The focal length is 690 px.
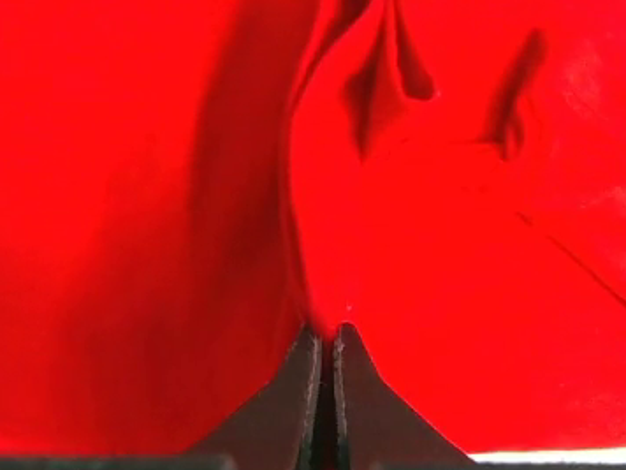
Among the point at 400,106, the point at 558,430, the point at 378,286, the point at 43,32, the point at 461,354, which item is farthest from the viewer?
the point at 558,430

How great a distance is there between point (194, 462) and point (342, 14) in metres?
0.141

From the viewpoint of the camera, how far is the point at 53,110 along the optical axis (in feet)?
0.603

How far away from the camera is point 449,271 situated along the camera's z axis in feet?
0.782

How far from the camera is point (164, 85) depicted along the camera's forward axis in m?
0.193

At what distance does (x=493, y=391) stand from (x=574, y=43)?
129mm

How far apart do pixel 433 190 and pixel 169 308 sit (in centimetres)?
9.4

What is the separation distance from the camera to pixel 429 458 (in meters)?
0.078

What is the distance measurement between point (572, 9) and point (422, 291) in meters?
0.115

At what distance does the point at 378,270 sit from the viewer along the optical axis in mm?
224

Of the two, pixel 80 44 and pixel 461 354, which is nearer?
pixel 80 44

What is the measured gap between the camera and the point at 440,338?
240 millimetres

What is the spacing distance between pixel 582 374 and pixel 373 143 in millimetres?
150

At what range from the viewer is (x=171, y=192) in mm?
194

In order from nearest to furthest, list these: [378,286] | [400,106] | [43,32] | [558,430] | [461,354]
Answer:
[400,106]
[43,32]
[378,286]
[461,354]
[558,430]

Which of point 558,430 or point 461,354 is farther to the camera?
point 558,430

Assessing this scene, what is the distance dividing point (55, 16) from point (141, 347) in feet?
0.300

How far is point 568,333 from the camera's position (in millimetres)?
264

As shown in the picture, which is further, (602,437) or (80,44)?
(602,437)

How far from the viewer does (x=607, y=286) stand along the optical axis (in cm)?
26.7

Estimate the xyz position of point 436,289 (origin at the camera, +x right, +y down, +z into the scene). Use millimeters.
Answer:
(43, 19, 237)

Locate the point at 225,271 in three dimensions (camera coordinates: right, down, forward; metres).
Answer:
(-0.025, 0.011, 0.197)

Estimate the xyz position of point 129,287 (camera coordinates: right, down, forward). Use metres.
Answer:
(-0.051, 0.015, 0.192)
